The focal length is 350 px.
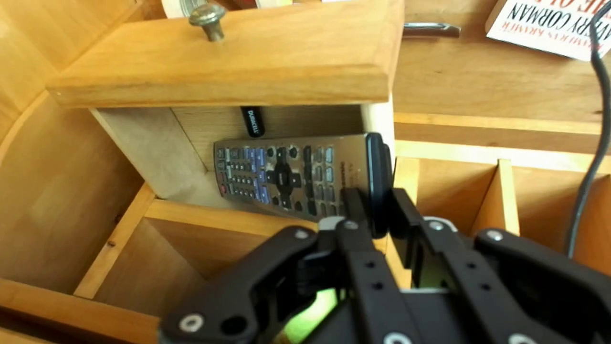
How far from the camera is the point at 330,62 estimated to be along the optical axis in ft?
0.524

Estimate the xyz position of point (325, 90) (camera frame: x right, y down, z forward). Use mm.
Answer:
(8, -38, 161)

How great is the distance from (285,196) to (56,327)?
0.183 metres

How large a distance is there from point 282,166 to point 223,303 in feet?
0.480

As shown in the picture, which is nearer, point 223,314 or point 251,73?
point 223,314

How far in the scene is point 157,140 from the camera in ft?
0.919

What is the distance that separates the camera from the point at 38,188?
0.304 meters

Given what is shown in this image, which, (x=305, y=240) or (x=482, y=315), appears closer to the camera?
(x=482, y=315)

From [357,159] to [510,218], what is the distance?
0.135 metres

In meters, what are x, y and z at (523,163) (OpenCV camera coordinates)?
(0.160, -0.007, 0.260)

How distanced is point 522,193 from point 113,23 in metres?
0.432

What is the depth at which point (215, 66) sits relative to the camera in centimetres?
18.1

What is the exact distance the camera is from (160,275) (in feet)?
1.020

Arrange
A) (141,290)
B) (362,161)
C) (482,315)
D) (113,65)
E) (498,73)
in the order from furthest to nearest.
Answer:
(498,73)
(141,290)
(113,65)
(362,161)
(482,315)

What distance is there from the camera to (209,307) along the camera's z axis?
0.087 m

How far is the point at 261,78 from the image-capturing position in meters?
0.167

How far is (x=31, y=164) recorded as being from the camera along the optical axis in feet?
0.972

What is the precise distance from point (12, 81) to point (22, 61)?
0.020m

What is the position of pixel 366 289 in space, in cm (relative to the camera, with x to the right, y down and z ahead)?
(1.5, 2.9, 8.7)

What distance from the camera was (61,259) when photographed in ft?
1.076

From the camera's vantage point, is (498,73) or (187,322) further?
(498,73)

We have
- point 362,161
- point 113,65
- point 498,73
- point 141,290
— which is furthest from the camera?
point 498,73

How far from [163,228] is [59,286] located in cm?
13.1
